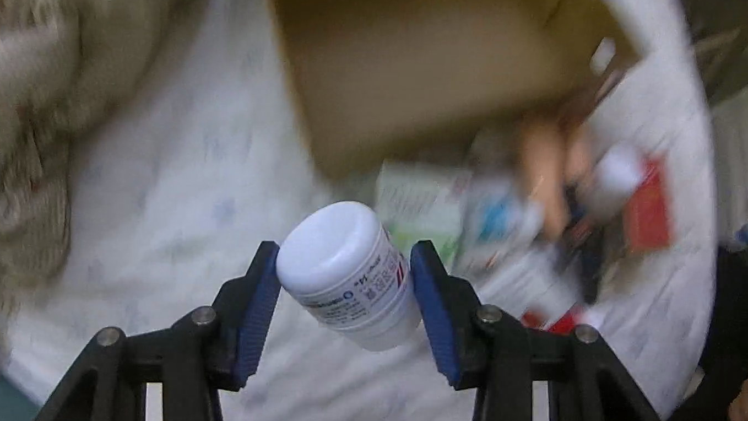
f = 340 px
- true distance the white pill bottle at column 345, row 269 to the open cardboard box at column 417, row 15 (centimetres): 29.5
